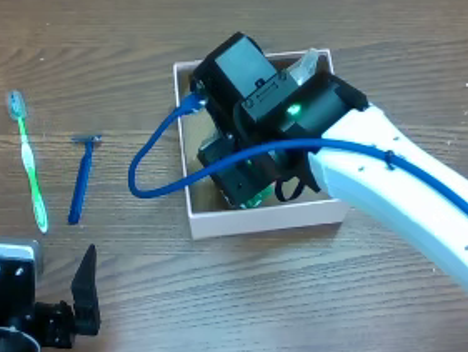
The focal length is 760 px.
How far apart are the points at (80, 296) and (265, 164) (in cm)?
24.2
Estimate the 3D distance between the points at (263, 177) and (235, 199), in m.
0.041
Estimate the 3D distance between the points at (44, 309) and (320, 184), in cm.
28.9
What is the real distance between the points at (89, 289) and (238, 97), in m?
0.232
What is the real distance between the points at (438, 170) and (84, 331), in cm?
40.2
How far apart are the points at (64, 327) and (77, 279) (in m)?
0.046
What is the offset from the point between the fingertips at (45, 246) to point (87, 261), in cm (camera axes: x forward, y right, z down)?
-3.8, 5.0, 1.0
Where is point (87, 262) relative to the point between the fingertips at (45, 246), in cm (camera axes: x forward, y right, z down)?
-4.1, 5.1, 1.1
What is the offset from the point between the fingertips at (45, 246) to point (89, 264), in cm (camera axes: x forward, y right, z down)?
-4.0, 5.2, 1.3
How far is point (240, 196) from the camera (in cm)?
74.0
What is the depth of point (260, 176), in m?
0.715
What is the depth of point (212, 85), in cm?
65.6
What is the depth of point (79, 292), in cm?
71.4
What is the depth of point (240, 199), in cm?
73.9
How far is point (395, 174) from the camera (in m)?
0.517
